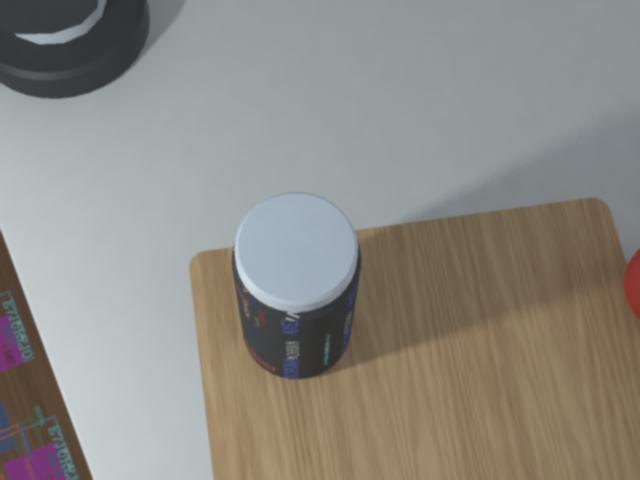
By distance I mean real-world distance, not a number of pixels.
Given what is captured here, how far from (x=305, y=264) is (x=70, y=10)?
0.892 feet

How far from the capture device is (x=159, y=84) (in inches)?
30.93

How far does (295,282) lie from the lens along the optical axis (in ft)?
1.834

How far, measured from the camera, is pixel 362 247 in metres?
0.733

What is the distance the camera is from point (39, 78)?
0.749 metres

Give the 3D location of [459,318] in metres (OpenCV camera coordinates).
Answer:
(0.100, 0.056, 0.713)

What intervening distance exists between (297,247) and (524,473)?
9.34 inches

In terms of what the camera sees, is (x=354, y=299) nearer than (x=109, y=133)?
Yes

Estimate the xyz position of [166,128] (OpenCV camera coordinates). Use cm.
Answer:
(-11.8, -8.6, 77.0)

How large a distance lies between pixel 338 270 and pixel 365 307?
15.7 cm

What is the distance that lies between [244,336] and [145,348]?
77 mm

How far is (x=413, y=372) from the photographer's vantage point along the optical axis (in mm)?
696

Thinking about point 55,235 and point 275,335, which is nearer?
point 275,335

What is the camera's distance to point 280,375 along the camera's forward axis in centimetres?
68.3

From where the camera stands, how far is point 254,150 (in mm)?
764

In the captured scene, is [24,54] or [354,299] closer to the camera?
[354,299]

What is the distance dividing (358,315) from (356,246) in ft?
0.496

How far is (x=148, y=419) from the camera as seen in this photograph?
2.233 feet

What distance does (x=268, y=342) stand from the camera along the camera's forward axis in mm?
622

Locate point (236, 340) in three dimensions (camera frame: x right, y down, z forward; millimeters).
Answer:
(-59, 71, 703)

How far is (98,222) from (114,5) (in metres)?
0.172
